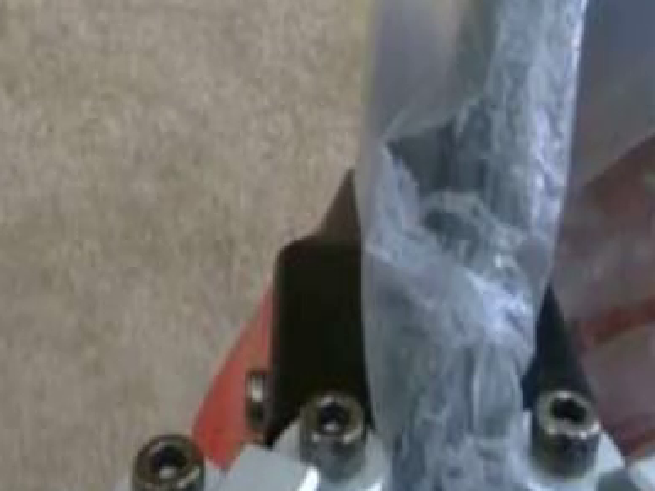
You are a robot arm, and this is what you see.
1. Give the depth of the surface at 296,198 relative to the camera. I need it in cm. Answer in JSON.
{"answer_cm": 55.4}
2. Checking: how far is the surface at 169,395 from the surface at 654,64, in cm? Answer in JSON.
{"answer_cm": 34.6}
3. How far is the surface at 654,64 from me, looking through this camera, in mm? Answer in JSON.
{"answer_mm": 174}
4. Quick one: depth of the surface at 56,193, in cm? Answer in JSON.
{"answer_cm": 48.8}
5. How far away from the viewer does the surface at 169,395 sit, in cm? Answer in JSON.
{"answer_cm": 46.8}
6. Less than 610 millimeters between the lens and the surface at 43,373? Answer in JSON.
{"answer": true}
